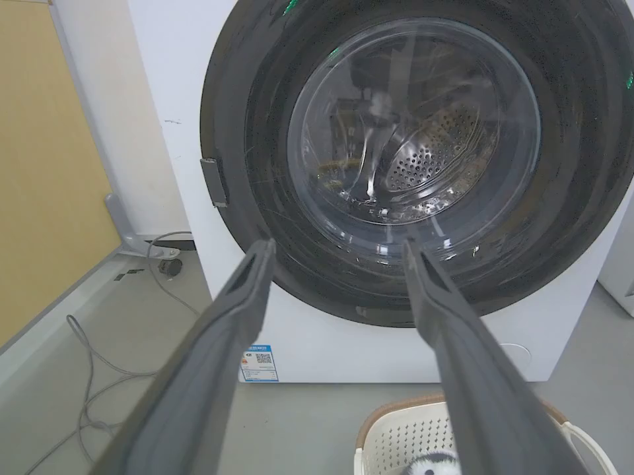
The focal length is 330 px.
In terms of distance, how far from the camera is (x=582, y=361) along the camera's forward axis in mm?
638

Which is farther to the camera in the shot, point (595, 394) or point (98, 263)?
point (98, 263)

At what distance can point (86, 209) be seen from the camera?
3.169 feet

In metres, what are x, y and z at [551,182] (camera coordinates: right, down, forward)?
(0.274, -0.065, 0.352)

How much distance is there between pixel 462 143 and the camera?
1.333ft

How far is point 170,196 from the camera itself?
1076 millimetres

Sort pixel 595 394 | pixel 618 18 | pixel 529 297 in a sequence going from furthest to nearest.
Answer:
1. pixel 595 394
2. pixel 529 297
3. pixel 618 18

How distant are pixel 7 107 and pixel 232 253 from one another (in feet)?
2.297

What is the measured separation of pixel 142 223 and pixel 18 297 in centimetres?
40.9

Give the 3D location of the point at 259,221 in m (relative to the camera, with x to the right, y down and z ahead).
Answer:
(-0.076, -0.020, 0.429)

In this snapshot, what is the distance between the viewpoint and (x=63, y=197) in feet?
2.939

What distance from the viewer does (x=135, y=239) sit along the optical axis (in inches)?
43.57

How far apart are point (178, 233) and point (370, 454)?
0.932 meters

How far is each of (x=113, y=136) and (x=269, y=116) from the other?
0.840 meters

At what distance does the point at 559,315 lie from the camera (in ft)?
1.614

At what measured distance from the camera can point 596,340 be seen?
0.676 m

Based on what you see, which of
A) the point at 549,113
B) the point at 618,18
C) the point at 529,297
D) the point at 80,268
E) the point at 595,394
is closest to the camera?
the point at 618,18

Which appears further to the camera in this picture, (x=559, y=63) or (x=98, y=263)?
(x=98, y=263)

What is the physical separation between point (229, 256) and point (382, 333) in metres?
0.282

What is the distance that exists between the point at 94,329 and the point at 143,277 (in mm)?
220

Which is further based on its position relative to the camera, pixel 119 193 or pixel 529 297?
pixel 119 193

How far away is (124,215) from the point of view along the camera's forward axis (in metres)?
1.086

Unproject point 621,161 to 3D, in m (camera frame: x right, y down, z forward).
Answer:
(0.329, -0.082, 0.311)
